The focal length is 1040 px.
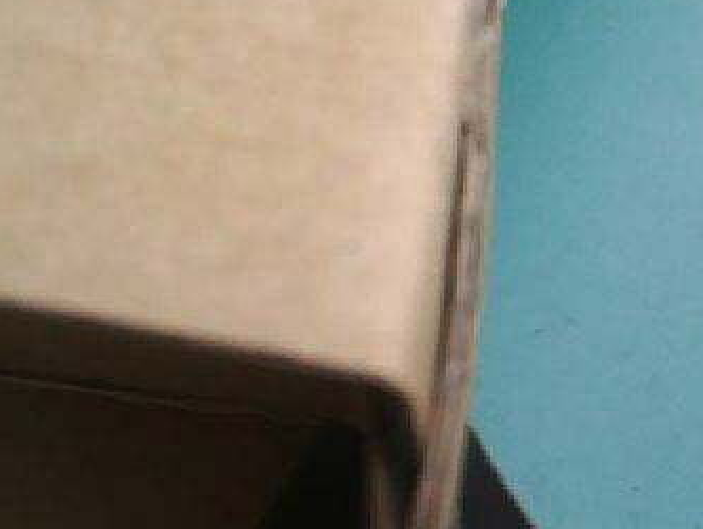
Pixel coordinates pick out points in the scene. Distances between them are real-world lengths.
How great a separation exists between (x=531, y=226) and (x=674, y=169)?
5.1 cm

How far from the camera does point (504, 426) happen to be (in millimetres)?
259

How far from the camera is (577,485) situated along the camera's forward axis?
0.826 feet

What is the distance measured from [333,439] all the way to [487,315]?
0.554ft

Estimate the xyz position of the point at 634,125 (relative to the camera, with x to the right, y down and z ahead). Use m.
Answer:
(0.087, -0.043, 0.315)

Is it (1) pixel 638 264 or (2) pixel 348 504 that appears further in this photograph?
(1) pixel 638 264

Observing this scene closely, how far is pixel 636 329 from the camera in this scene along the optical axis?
0.28 meters

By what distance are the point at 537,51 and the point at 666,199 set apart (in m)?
0.07

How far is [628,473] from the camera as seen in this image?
0.25m

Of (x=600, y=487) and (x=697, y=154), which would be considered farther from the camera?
(x=697, y=154)

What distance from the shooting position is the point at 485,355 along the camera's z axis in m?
0.27

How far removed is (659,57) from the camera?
33.1 cm

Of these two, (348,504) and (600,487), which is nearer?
(348,504)

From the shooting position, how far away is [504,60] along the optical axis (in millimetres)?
327

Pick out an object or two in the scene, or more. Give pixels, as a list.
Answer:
- board (89, 45)

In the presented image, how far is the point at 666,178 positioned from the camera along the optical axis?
30.5 cm

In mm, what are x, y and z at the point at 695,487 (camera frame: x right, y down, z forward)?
(84, 54, 253)
